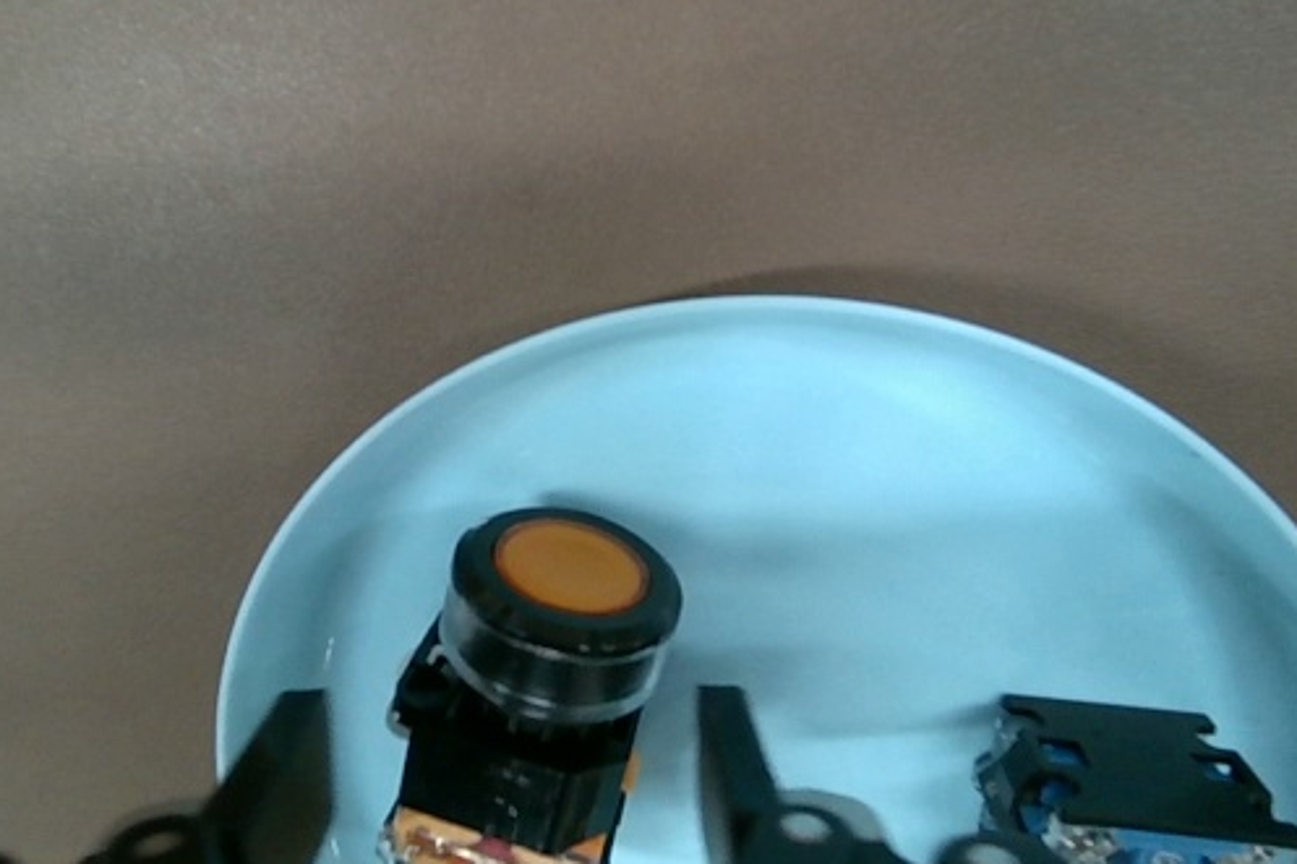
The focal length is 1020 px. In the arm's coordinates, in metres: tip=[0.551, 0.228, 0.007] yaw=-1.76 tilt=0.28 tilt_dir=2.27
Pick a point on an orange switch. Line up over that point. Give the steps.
Orange switch: pixel (533, 726)
Spot straight below the gripper: (516, 738)
Offset right in the image ≈ 0.006 m
Offset up in the image ≈ 0.014 m
Image right, in the arm's axes = (cos(yaw), sin(yaw)) = (cos(-1.76), sin(-1.76)) = (-0.188, -0.982)
Image up, in the arm's axes = (-sin(yaw), cos(yaw)) = (0.982, -0.188)
Move = offset right · image right + offset up · image up = 0.006 · (-0.188, -0.982) + 0.014 · (0.982, -0.188) = (0.013, -0.009) m
Goal = tip + move = (0.551, 0.228) + (0.013, -0.009) = (0.564, 0.219) m
Length of the move = √(0.013² + (-0.009)²) = 0.016 m
Lined up before the move (within 0.02 m)? 0.016 < 0.02, so yes
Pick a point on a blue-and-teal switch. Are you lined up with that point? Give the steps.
Blue-and-teal switch: pixel (1136, 828)
Spot straight below the gripper: (516, 738)
Offset right in the image ≈ 0.090 m
Offset up in the image ≈ 0.003 m
Image right, in the arm's axes = (cos(yaw), sin(yaw)) = (cos(-1.76), sin(-1.76)) = (-0.188, -0.982)
Image up, in the arm's axes = (-sin(yaw), cos(yaw)) = (0.982, -0.188)
Move = offset right · image right + offset up · image up = 0.090 · (-0.188, -0.982) + 0.003 · (0.982, -0.188) = (-0.014, -0.089) m
Goal = tip + move = (0.551, 0.228) + (-0.014, -0.089) = (0.537, 0.139) m
Length of the move = √((-0.014)² + (-0.089)²) = 0.090 m
Lined up (within 0.02 m)? 0.090 ≥ 0.02, so no
